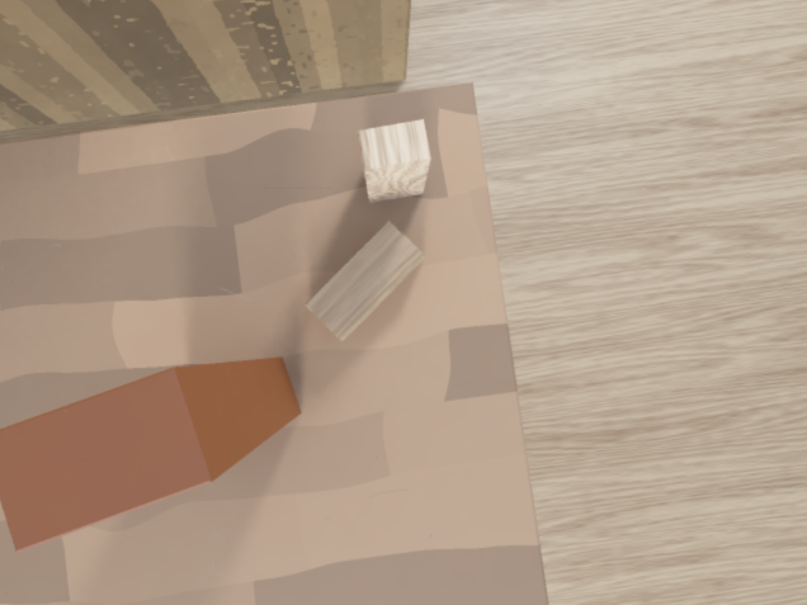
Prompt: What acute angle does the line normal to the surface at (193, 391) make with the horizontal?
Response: approximately 0°

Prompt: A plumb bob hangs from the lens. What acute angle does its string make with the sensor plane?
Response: approximately 86°

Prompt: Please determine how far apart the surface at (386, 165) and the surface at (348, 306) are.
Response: approximately 0.103 m

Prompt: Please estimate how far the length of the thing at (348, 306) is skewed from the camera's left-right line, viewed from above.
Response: approximately 45°

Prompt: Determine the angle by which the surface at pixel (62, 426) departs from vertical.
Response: approximately 90°

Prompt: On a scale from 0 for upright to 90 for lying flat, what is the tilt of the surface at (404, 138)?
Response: approximately 90°

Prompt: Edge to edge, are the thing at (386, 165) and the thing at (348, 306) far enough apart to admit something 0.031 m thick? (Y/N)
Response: N

